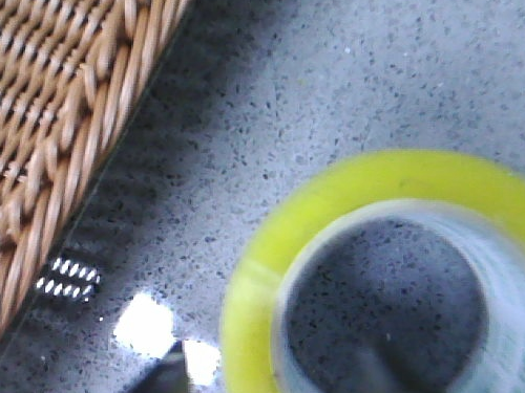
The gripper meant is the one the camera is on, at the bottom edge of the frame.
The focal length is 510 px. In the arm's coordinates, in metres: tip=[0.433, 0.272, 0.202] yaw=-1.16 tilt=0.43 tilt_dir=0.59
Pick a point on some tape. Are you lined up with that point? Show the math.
Tape: at (453, 193)
Spot straight below the gripper: (282, 353)
Offset right in the picture ≈ 0.050 m
Offset up in the picture ≈ 0.044 m
Picture right, in the arm's axes = (cos(yaw), sin(yaw)) = (cos(-1.16), sin(-1.16)) = (0.399, -0.917)
Picture up, in the arm's axes = (-sin(yaw), cos(yaw)) = (0.917, 0.399)
Move = offset right × picture right + offset up × picture up = 0.050 × (0.399, -0.917) + 0.044 × (0.917, 0.399) = (0.060, -0.028) m
New position = tip + move = (0.433, 0.272) + (0.060, -0.028) = (0.493, 0.244) m
Length of the move = √(0.060² + (-0.028)²) = 0.066 m
Lined up (within 0.02 m)? 0.066 ≥ 0.02, so no
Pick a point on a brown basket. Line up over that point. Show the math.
Brown basket: at (40, 78)
Spot straight below the gripper: (282, 353)
Offset right in the picture ≈ -0.084 m
Offset up in the picture ≈ 0.095 m
Picture right, in the arm's axes = (cos(yaw), sin(yaw)) = (cos(-1.16), sin(-1.16)) = (0.399, -0.917)
Picture up, in the arm's axes = (-sin(yaw), cos(yaw)) = (0.917, 0.399)
Move = offset right × picture right + offset up × picture up = -0.084 × (0.399, -0.917) + 0.095 × (0.917, 0.399) = (0.054, 0.115) m
New position = tip + move = (0.433, 0.272) + (0.054, 0.115) = (0.487, 0.387) m
Length of the move = √(0.054² + 0.115²) = 0.127 m
Lined up to begin with (within 0.02 m)? 0.127 ≥ 0.02, so no
